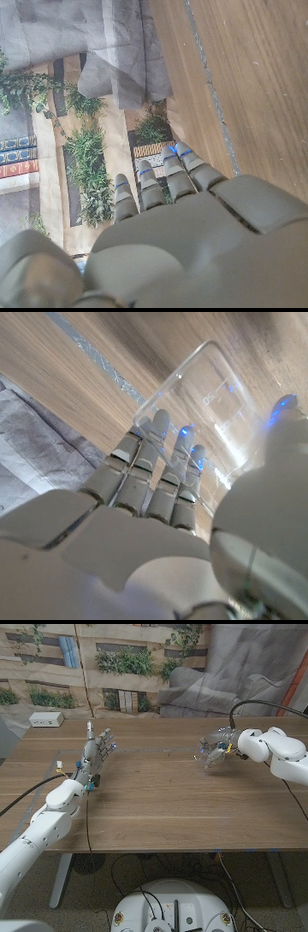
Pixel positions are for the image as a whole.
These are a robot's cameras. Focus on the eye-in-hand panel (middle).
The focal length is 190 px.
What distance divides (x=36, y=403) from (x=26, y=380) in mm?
57

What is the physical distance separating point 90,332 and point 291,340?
19.1cm

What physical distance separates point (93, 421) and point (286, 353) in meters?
0.317

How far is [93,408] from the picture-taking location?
1.100 ft

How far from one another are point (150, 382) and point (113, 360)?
0.048 meters

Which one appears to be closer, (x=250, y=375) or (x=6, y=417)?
(x=250, y=375)

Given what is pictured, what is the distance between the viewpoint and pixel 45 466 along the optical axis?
414 mm

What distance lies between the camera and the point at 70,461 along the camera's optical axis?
0.443 m

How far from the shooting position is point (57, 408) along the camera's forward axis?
40.1 cm

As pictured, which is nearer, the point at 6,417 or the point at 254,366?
the point at 254,366

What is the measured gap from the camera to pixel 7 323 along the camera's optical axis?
10.47 inches

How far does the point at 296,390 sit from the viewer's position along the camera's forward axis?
6.07 inches

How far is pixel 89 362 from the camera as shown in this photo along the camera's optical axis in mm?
251

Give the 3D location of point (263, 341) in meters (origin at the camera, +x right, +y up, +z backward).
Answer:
(0.083, 0.087, -0.140)

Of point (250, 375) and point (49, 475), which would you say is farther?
point (49, 475)

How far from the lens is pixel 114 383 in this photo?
0.855ft

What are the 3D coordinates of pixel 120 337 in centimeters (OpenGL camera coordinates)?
(-3.3, 12.0, -20.0)
